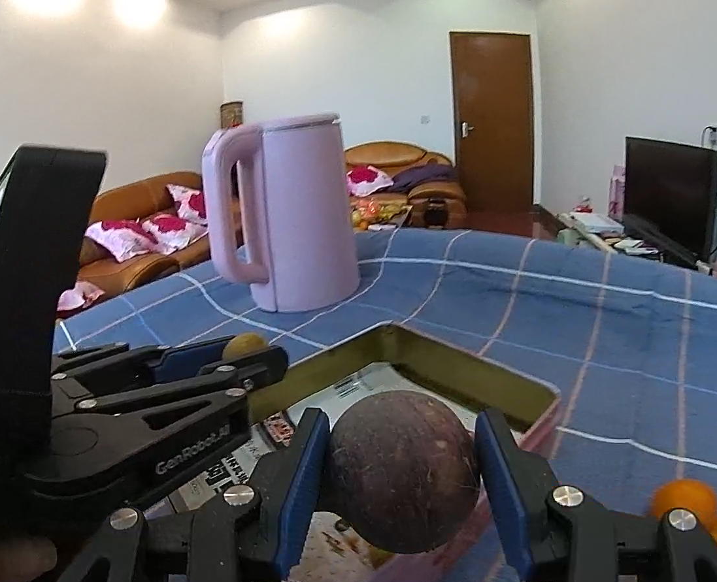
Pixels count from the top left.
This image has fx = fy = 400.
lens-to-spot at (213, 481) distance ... 0.21m.
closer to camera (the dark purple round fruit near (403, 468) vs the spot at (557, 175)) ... The dark purple round fruit near (403, 468).
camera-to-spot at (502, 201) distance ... 4.19m.
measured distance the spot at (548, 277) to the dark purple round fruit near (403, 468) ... 0.33m.
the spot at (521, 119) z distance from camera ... 3.82m.
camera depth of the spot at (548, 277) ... 0.37m.
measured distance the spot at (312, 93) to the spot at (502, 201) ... 2.44m.
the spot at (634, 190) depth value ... 1.63m.
